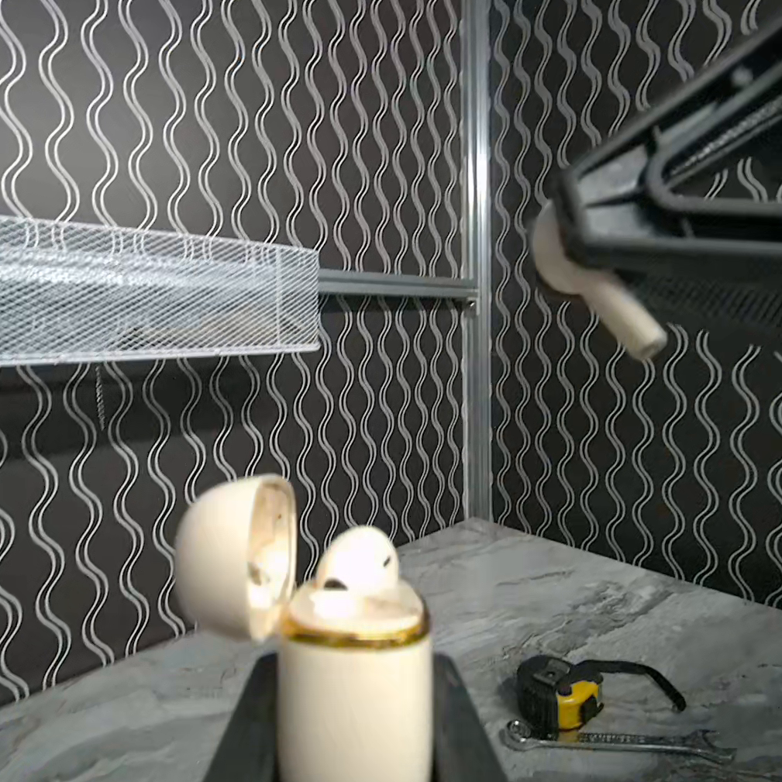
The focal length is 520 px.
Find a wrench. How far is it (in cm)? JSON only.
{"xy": [692, 744], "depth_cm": 42.4}
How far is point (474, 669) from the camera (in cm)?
52.8
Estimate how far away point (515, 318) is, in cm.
93.1
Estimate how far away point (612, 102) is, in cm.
76.3
